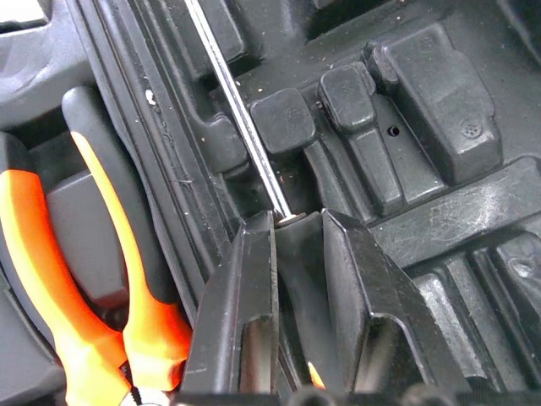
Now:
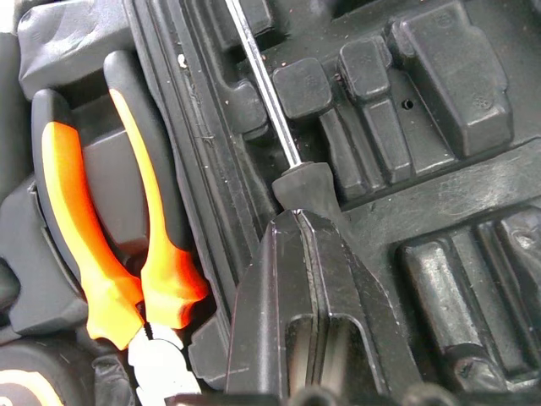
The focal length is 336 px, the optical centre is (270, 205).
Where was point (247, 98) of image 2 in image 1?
[224, 134]
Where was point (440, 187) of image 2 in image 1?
[431, 212]
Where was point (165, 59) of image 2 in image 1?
[131, 96]
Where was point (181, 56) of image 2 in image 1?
[149, 92]
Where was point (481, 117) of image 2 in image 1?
[471, 145]
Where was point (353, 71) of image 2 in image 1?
[337, 102]
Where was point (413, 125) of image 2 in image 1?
[401, 152]
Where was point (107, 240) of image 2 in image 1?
[82, 296]
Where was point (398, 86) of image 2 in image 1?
[382, 112]
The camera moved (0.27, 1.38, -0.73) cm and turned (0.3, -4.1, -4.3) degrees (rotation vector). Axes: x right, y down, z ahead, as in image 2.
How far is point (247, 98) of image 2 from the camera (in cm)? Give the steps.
In image 1: (224, 134)
Lens distortion: small
Without the rotation = (224, 134) rotated by (-0.3, 4.1, 4.3) degrees = (254, 134)
Shift in y = 134 - 98 = 36 px
Pixels from centre = 134 - 205 = -71 px
Depth = (focal length · move down - pixels from centre · move ahead) / shift = (336 · 1.38 - (-71) · (-0.73)) / 36 = (463.68 - 51.83) / 36 = 411.85 / 36 = 11.4 cm
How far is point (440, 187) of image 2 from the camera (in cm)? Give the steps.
In image 1: (431, 212)
Lens distortion: small
Without the rotation = (431, 212) rotated by (-0.3, 4.1, 4.3) degrees = (461, 228)
Shift in y = 228 - 187 = 41 px
Pixels from centre = 228 - 205 = 23 px
Depth = (focal length · move down - pixels from centre · move ahead) / shift = (336 · 1.38 - 23 · (-0.73)) / 41 = (463.68 - (-16.79)) / 41 = 480.47 / 41 = 11.7 cm
